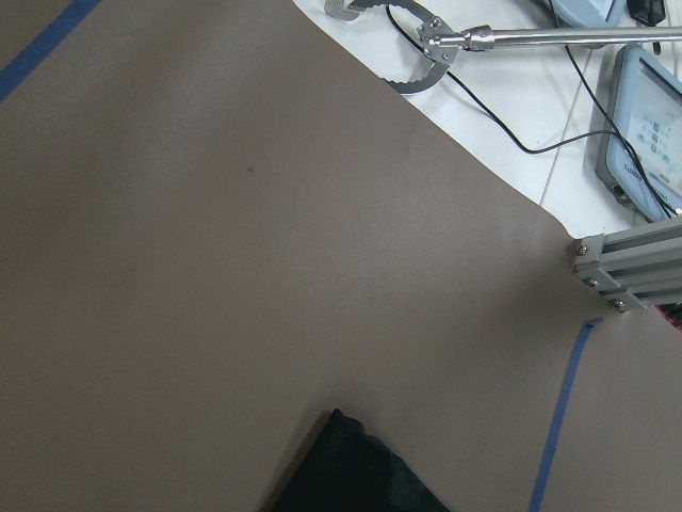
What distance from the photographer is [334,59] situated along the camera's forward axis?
33.2 cm

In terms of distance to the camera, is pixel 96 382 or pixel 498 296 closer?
pixel 96 382

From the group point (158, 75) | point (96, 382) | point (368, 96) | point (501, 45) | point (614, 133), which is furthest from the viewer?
point (614, 133)

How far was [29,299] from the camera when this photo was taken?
229 millimetres

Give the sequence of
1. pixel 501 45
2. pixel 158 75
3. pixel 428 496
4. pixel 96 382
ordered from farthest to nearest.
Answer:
pixel 501 45 → pixel 428 496 → pixel 158 75 → pixel 96 382

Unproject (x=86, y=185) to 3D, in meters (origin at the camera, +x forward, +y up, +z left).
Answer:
(0.249, 0.037, 0.128)

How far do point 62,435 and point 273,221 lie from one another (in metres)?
0.150

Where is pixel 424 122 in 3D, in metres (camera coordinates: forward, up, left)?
(0.357, 0.098, -0.060)

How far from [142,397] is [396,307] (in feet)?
0.516

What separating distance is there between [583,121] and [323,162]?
1.451 feet

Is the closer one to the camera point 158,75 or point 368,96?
point 158,75

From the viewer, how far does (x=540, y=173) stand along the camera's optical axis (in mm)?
557

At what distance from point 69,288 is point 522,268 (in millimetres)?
299

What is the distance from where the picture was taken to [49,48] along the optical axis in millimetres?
253

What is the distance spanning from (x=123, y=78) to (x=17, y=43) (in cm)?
5.0

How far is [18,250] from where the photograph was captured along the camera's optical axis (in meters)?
0.231

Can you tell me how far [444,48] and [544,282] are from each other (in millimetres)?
260

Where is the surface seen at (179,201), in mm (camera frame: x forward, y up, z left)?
(269, 31, 88)

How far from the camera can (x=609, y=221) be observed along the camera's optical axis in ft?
1.936

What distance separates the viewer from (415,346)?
0.319 meters

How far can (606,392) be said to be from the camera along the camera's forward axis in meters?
0.389

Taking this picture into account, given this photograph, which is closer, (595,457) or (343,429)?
(343,429)

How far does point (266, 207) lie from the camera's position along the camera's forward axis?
0.955 feet
